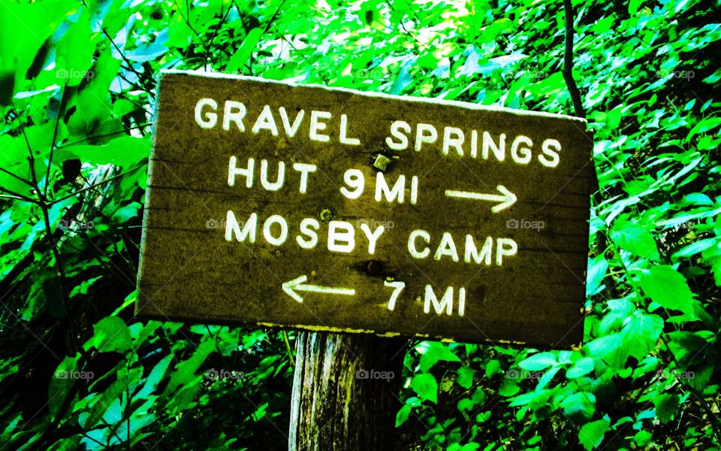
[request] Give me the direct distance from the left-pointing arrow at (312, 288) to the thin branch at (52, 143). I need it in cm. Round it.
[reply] 31 cm.
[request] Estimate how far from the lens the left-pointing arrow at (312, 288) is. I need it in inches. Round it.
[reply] 24 in.
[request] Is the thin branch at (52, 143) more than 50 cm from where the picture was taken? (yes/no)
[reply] Yes.
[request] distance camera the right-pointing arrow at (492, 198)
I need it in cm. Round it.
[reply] 63 cm.
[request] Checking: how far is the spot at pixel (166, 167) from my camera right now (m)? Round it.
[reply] 0.61 m.
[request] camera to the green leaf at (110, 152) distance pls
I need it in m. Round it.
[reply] 0.70 m.
